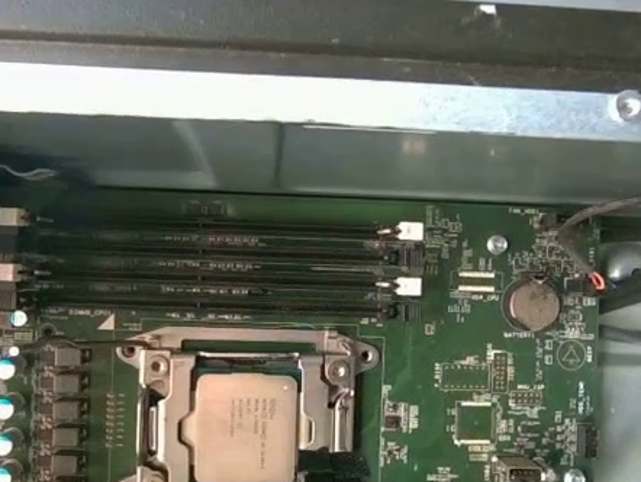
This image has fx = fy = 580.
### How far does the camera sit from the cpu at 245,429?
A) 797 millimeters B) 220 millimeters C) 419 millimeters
B

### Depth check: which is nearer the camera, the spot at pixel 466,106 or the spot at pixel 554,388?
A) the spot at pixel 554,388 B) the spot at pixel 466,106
B

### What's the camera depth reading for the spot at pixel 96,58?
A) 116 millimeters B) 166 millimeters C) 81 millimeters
C

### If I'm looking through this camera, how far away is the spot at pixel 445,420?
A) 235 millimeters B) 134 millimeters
A

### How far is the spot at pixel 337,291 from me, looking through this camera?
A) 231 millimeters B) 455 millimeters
A

